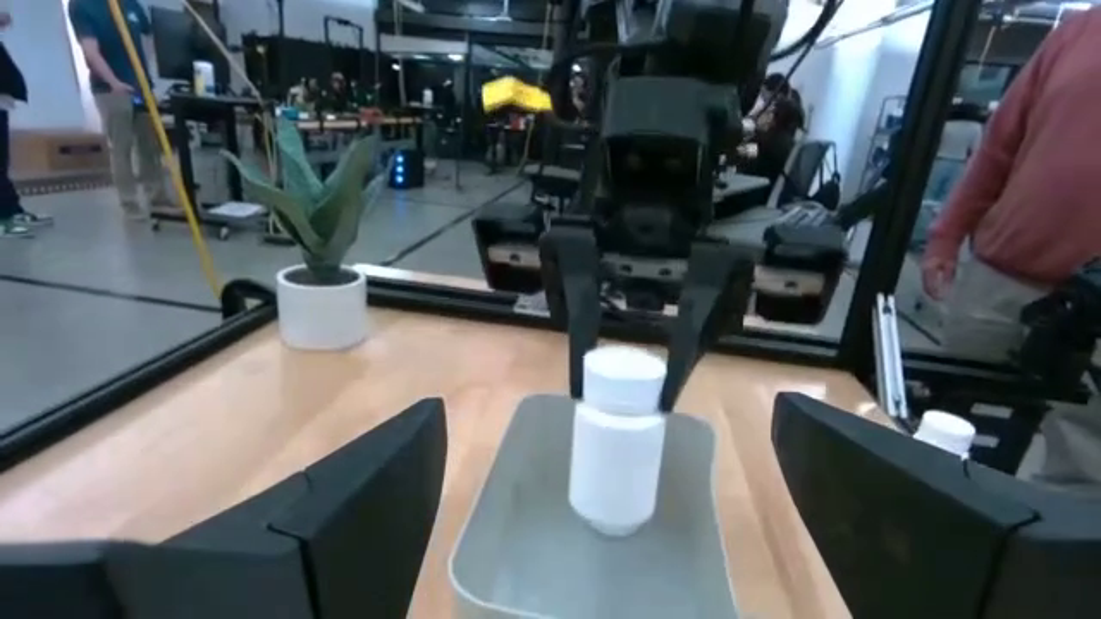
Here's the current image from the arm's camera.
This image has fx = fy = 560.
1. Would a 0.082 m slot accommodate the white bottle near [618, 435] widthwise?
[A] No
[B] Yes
[B]
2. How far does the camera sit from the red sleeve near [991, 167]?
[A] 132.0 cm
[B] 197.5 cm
[A]
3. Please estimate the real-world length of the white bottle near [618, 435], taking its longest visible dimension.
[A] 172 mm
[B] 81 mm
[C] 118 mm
[B]
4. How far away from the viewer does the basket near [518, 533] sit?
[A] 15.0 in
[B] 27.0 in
[A]
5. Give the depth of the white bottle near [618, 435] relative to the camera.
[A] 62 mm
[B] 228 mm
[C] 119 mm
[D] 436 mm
[B]
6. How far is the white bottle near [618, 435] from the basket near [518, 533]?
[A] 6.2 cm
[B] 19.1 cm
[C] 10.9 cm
[B]
